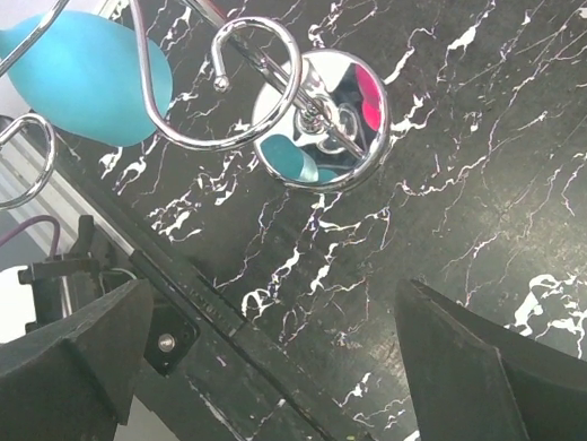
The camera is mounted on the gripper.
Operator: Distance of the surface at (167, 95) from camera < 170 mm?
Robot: No
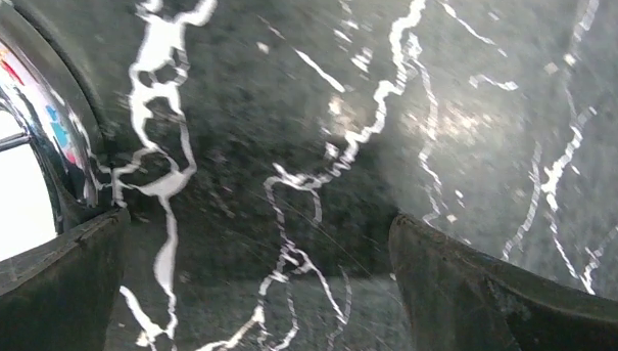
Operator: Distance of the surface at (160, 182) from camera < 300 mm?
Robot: Yes
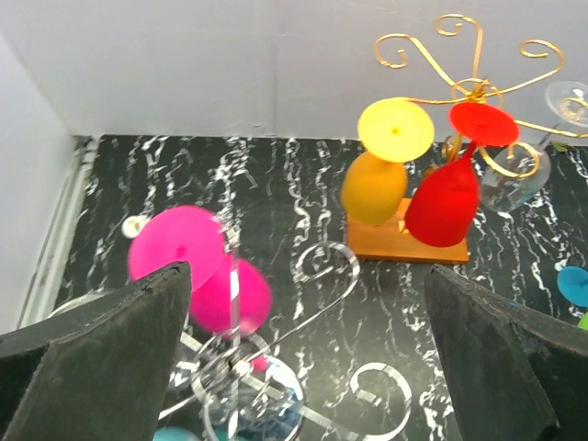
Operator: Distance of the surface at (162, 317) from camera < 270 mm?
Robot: Yes
